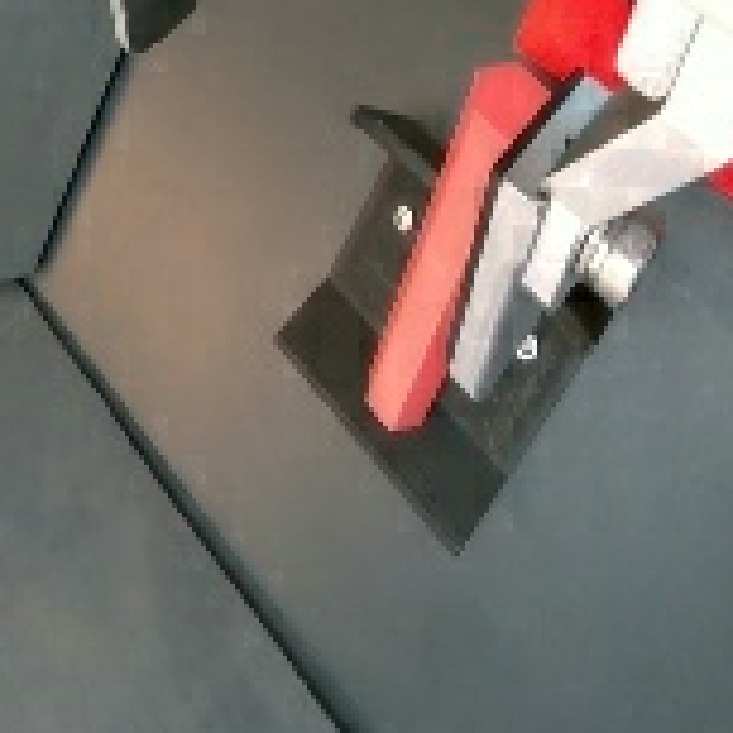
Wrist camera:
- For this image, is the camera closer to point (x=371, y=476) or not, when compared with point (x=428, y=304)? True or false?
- False.
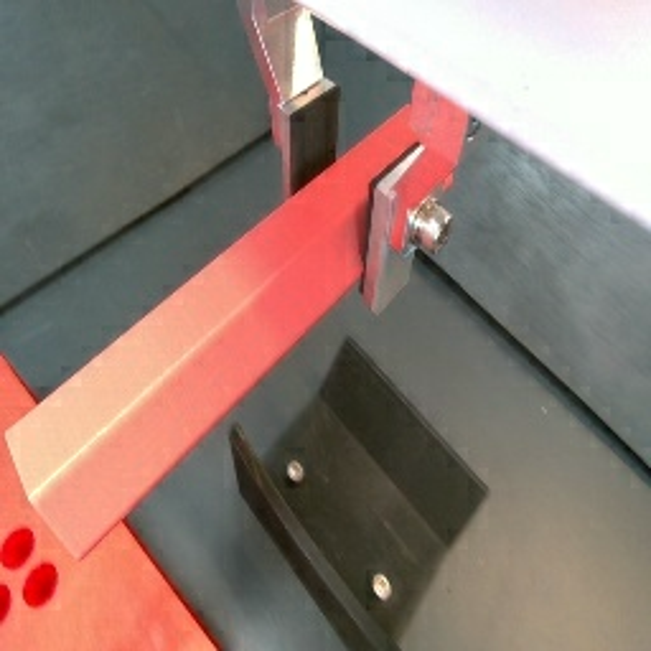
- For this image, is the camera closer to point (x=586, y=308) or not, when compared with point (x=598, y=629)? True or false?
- False.
